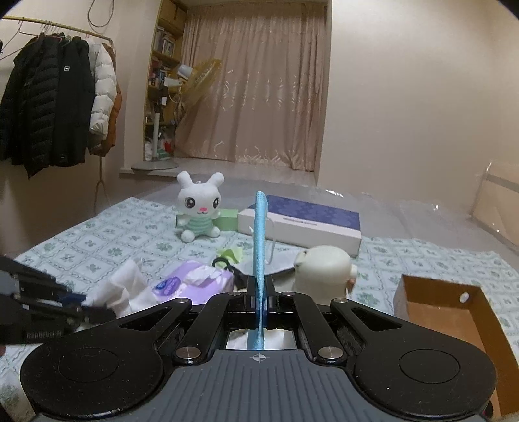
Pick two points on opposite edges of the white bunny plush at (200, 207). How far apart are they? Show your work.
Physical size ≈ 11.2 cm
Endpoints: (176, 206), (218, 208)
Size in pixels = sqrt((218 - 176)^2 + (208 - 206)^2) = 42 px
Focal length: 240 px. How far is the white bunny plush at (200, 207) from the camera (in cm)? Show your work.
Depth = focal length * physical size / size in pixels = 240 * 11.2 / 42 = 64.0 cm
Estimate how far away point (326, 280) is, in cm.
22.9
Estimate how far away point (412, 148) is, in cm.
121.3
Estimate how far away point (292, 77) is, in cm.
184.2
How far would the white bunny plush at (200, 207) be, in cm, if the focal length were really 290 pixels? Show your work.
Depth = focal length * physical size / size in pixels = 290 * 11.2 / 42 = 77.3 cm
